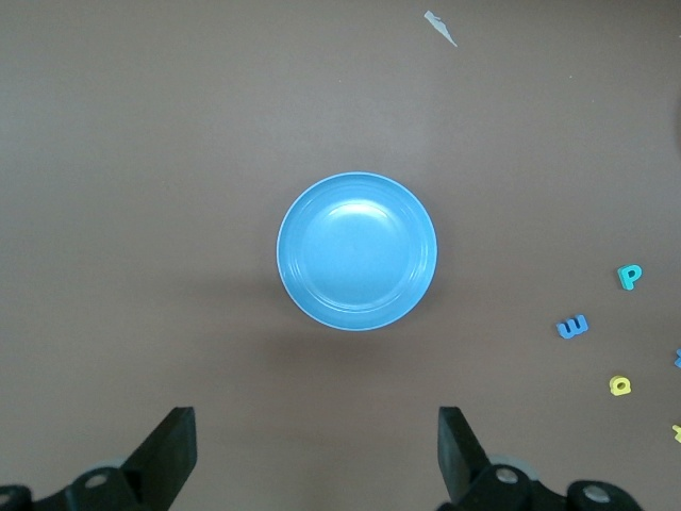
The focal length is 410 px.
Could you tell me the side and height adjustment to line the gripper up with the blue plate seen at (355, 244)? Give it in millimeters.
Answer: Shift 25 millimetres right and 50 millimetres up.
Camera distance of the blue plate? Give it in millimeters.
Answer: Somewhere near 525 millimetres.
